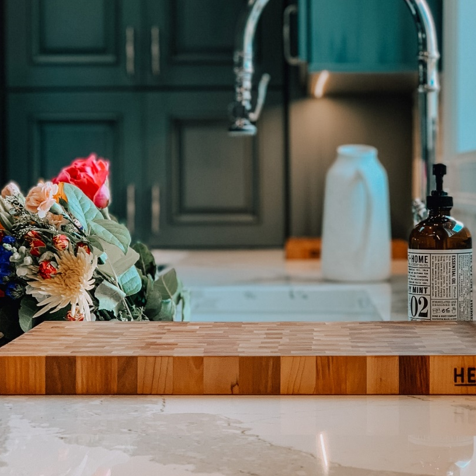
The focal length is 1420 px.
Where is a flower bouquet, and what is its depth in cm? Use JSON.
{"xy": [42, 272], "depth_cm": 137.0}
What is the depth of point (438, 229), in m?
1.495
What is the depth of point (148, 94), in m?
3.174
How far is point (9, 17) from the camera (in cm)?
318.5
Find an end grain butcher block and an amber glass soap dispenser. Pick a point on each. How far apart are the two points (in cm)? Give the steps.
End grain butcher block: at (257, 358), depth ≈ 127.8 cm
Amber glass soap dispenser: at (440, 262), depth ≈ 147.1 cm
Gap in the image plane ≈ 20.7 cm
Depth gap = 147.1 - 127.8 = 19.3 cm
Distance = √(gap in the image plane² + depth gap²) = √(20.7² + 19.3²) = 28.3 cm
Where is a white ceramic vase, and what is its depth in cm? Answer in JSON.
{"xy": [355, 217], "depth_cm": 245.1}
